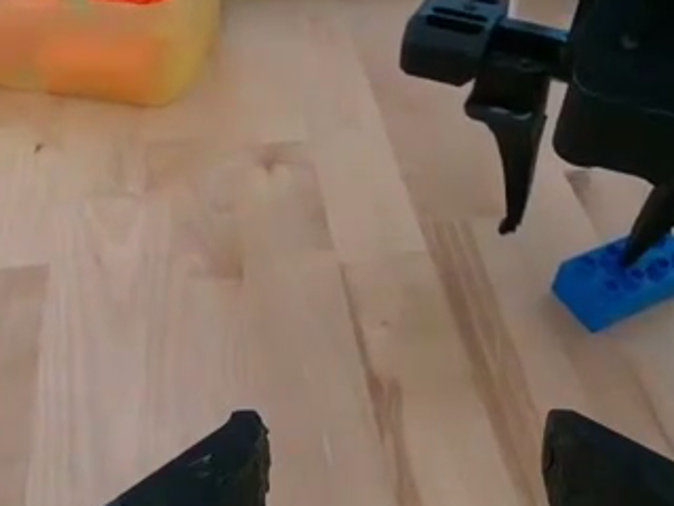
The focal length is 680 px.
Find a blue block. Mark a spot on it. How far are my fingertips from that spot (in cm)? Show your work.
Where the fingertips would meet: at (406, 453), depth ≈ 11.0 cm
Blue block: at (605, 292), depth ≈ 31.1 cm
Forward = object depth - fingertip depth = 31.1 - 11.0 = 20.1 cm
Right of the fingertips ≈ 11.0 cm
Down from the fingertips ≈ -3.8 cm
Total distance = √(forward² + right² + down²) = √(20.1² + 11.0² + (-3.8)²) = 23.2 cm
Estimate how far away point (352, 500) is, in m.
0.262
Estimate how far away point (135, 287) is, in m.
0.322
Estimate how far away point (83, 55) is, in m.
0.385
